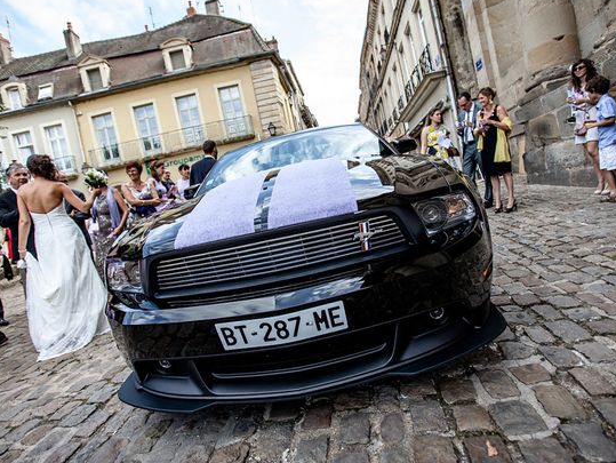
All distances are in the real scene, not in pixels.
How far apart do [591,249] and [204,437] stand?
3037mm

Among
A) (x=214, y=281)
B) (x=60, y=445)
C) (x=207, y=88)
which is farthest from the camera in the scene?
(x=207, y=88)

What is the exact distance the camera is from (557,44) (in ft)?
19.4

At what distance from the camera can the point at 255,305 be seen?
4.37 feet

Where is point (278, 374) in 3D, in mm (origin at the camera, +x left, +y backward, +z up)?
(113, -1381, -542)

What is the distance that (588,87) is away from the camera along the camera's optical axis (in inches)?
163

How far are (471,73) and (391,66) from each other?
10560 millimetres

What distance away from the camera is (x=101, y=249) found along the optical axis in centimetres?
477

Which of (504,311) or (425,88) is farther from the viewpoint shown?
(425,88)

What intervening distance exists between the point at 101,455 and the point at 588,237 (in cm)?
380

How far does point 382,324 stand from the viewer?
1.32 meters

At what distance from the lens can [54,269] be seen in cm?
347

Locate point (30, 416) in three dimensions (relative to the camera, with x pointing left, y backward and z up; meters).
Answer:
(1.63, -2.14, -1.09)

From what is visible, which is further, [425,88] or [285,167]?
[425,88]

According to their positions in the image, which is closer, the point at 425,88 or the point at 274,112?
the point at 425,88

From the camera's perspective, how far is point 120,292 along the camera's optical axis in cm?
162

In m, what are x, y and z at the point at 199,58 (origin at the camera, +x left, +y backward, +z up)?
(6.19, -20.43, 9.86)

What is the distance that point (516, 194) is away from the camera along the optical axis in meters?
6.46

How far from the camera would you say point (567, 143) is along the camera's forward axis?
5.75 m

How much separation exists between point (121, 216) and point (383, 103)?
27.2 metres

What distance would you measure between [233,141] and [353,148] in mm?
18763

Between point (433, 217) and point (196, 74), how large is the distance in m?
21.5

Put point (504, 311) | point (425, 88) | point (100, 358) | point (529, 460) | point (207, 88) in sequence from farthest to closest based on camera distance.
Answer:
point (207, 88) → point (425, 88) → point (100, 358) → point (504, 311) → point (529, 460)
